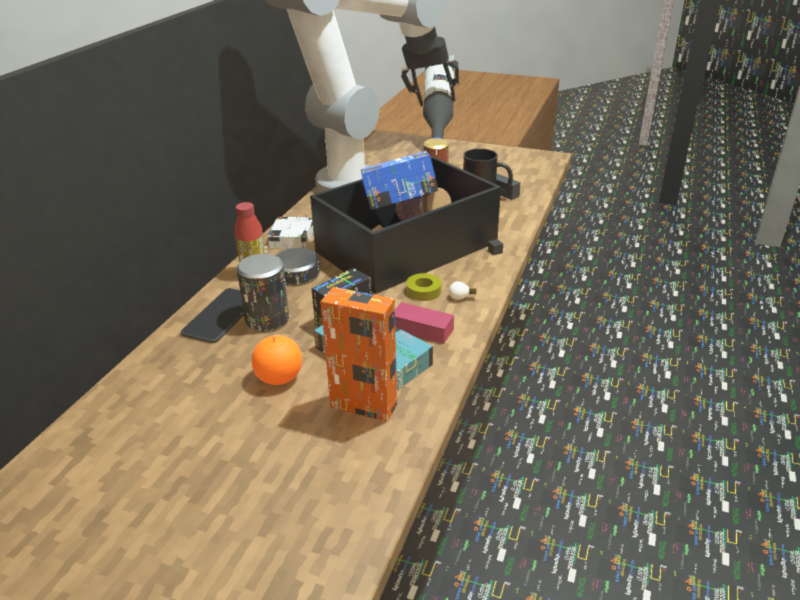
Looking at this photo, would you say the surface at (279, 244) is nearer to the camera than the box @ (360, 352)?
Answer:
nope
Looking at this photo, would you say the surface at (395, 183) is nearer to the camera than the block @ (424, 322)?
Answer:
nope
Is the can @ (263, 292) at less than 19 inches from the camera?
Answer:
nope
I need the actual distance from the block @ (424, 322) to the surface at (400, 314), not the on-screen one. I need it in inches.
Answer:
1.8 inches
